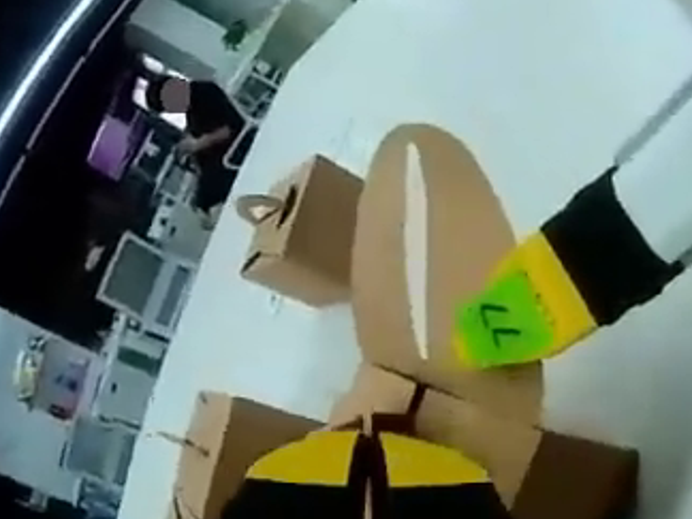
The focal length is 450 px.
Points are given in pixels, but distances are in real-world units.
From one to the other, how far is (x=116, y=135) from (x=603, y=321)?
3.325 metres

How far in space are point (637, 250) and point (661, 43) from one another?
0.216 metres

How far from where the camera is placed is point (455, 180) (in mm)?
129

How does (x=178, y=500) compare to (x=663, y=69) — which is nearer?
(x=663, y=69)

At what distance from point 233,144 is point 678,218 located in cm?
246.1

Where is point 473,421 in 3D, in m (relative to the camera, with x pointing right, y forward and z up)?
(0.037, 0.125, -0.049)

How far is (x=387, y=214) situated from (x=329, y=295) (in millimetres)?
247

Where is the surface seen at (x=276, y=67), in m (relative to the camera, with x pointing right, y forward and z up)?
(-0.762, 4.530, 2.063)

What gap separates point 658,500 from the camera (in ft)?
0.412

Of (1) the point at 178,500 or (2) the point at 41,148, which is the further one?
(2) the point at 41,148

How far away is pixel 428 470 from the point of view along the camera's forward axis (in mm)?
93

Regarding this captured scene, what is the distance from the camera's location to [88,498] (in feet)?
8.983

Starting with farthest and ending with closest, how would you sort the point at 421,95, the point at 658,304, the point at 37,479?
the point at 37,479 > the point at 421,95 > the point at 658,304

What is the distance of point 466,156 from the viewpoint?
0.128 m

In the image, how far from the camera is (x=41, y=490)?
12.002 ft

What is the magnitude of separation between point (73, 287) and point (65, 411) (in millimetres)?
1578

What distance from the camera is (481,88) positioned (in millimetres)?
346

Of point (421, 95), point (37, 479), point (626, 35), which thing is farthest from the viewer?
point (37, 479)

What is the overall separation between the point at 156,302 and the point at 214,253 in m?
1.785

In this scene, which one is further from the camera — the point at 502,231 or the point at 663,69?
the point at 663,69

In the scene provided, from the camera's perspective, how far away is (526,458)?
0.108 meters

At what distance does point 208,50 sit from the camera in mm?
5445

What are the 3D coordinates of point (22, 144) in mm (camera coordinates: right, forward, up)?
(-3616, 3959, 1203)
